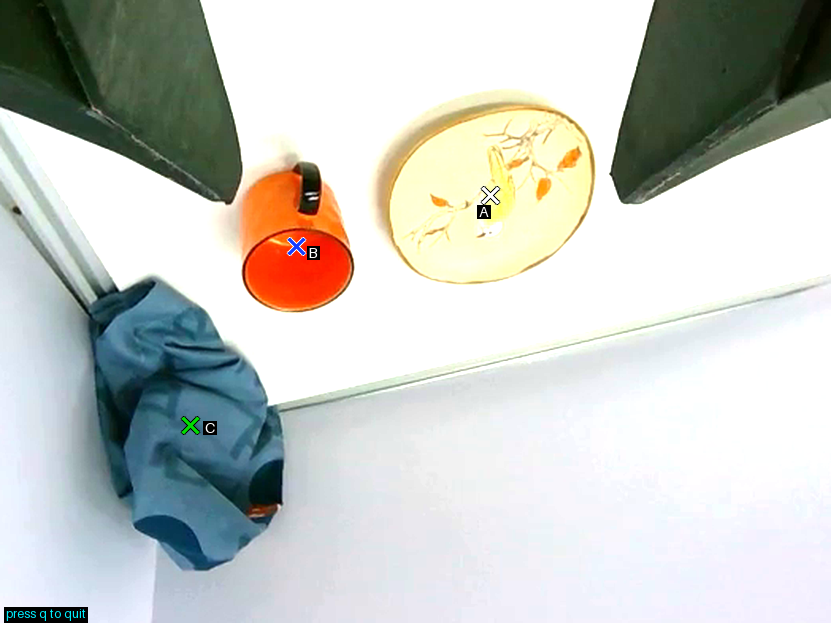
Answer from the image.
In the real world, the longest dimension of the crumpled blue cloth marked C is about 254 mm.
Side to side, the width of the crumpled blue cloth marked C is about 167 mm.
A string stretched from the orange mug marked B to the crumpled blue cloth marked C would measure 210 mm.
